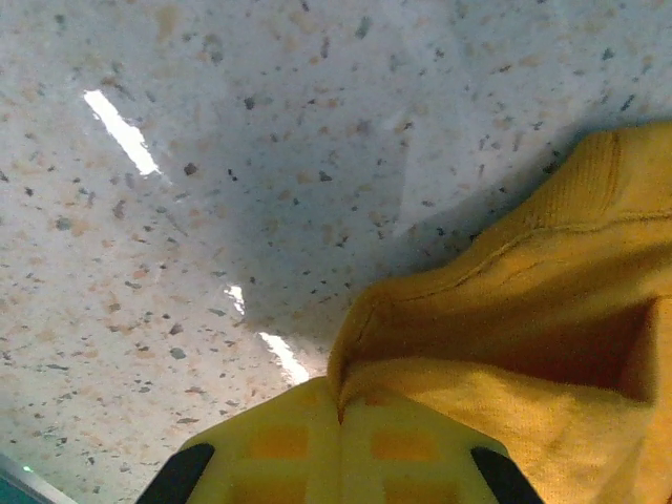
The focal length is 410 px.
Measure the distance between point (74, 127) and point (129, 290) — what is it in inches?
1.39

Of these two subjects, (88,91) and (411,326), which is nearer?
(88,91)

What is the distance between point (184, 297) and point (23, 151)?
41 millimetres

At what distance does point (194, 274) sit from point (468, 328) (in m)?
0.064

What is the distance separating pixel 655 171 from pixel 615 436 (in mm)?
65

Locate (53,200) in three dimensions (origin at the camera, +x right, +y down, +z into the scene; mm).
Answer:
(-56, -10, 80)

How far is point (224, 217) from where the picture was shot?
0.085 meters

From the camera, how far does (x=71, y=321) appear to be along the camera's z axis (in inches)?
3.64

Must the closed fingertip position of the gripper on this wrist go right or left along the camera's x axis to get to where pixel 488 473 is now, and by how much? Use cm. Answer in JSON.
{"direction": "right", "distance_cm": 2.0}

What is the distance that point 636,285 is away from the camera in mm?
90

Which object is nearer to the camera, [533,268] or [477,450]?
[477,450]

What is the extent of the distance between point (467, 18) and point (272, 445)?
0.081 meters

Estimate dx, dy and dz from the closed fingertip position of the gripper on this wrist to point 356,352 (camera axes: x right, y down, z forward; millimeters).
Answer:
(3, -11, 1)

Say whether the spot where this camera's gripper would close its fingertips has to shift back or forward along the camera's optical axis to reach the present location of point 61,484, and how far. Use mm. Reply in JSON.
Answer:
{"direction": "forward", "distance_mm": 24}

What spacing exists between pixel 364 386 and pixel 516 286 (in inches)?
1.58

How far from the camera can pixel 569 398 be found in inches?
3.71

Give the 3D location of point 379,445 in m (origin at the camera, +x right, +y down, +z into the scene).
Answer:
(0.007, 0.031, 0.066)

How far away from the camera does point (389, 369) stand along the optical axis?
89mm

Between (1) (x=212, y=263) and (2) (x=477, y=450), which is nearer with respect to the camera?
(2) (x=477, y=450)

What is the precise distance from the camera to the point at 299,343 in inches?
3.99

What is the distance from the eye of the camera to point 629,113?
83 mm

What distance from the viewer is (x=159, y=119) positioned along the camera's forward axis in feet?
0.246

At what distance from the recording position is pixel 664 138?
79 mm

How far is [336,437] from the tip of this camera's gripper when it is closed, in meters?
0.027

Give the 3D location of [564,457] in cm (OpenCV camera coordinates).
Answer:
(5.9, 5.3, 10.5)
